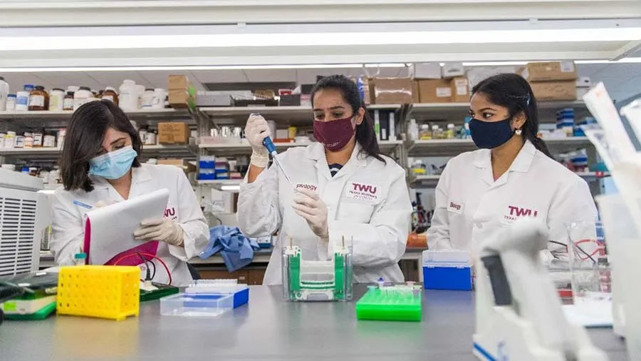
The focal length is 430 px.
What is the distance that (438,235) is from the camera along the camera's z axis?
1888 millimetres

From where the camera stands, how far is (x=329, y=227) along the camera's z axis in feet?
4.80

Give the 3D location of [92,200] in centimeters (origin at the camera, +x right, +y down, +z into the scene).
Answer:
(-90, 8, 168)

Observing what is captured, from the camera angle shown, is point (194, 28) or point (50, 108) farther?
point (50, 108)

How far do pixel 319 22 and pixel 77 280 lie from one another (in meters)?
1.07

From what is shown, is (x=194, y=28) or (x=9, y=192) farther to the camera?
(x=194, y=28)

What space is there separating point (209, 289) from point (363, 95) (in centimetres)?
310

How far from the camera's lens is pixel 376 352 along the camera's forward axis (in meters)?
0.63

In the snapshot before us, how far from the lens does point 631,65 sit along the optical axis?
16.2 ft

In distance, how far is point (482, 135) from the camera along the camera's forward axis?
1.78 metres

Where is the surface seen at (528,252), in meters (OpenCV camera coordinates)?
(0.21, 0.07, 0.44)

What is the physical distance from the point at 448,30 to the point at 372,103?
8.23 ft

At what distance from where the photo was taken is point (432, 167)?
4164mm

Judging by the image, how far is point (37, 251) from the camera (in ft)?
4.59

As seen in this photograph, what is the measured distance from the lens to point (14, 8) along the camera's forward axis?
1.35 m

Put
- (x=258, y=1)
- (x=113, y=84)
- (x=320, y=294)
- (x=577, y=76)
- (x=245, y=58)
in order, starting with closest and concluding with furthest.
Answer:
(x=320, y=294) < (x=258, y=1) < (x=245, y=58) < (x=577, y=76) < (x=113, y=84)

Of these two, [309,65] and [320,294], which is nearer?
[320,294]

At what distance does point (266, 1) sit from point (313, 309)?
98cm

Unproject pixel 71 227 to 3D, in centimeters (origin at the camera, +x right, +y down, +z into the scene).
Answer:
(-93, 18, 159)

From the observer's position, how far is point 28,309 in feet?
2.88

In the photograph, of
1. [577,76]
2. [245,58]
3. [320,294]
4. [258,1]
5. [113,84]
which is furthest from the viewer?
[113,84]

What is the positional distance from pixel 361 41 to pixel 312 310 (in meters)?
1.03

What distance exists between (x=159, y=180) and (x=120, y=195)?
168 mm
